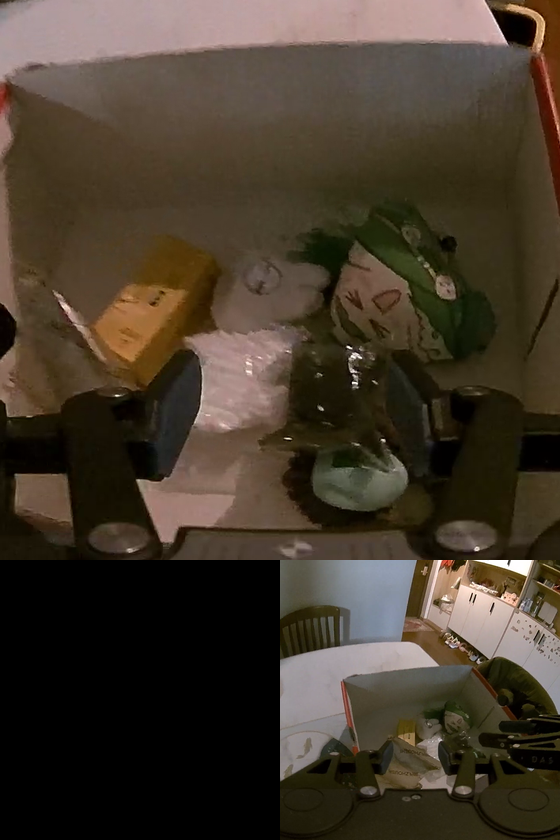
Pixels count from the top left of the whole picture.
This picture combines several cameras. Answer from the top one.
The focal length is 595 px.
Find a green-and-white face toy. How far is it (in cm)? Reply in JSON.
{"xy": [411, 305], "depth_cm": 25.0}
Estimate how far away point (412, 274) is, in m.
0.254
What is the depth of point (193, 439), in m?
0.263
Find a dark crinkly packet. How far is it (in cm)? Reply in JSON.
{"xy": [339, 391], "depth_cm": 23.8}
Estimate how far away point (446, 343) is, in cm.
25.1
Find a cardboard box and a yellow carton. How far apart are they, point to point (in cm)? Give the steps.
Cardboard box: pixel (268, 138), depth ≈ 30.6 cm
Yellow carton: pixel (157, 309), depth ≈ 27.6 cm
Difference in the image plane ≈ 9.9 cm
Depth difference = 30.6 - 27.6 = 3.0 cm
Straight-line distance = sqrt(difference in the image plane^2 + depth difference^2) = sqrt(9.9^2 + 3.0^2) = 10.3 cm
